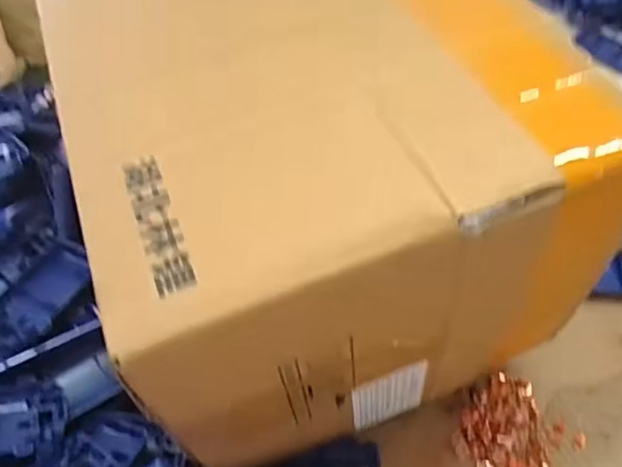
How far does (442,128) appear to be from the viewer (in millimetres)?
280

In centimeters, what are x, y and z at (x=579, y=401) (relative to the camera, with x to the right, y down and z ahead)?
(20.4, 12.8, 44.5)

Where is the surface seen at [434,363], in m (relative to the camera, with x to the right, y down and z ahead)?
(0.077, 0.082, 0.361)

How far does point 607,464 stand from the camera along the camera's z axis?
416mm

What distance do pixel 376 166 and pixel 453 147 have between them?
3.7cm

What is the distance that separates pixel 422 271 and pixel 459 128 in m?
0.07

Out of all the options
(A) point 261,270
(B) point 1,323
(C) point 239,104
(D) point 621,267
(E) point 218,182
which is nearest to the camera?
(A) point 261,270

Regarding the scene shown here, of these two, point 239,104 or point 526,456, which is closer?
point 239,104

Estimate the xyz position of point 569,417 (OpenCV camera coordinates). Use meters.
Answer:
(0.193, 0.138, 0.437)

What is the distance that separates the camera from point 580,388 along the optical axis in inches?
17.77

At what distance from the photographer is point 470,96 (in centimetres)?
29.1

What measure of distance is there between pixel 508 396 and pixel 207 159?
11.86 inches

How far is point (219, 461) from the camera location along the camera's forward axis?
1.139 ft

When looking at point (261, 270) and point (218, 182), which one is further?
point (218, 182)

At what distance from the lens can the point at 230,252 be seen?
0.817 ft

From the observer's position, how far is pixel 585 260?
32.8 cm

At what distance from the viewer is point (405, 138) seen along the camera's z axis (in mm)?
278

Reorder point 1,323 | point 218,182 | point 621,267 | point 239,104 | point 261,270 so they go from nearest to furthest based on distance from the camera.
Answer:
point 261,270 < point 218,182 < point 239,104 < point 1,323 < point 621,267

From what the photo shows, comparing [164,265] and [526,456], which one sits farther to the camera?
[526,456]

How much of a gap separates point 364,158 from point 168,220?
0.318 ft

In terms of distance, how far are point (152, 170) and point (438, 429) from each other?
290mm

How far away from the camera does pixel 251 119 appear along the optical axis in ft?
0.97

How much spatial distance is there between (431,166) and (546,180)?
5.0 centimetres
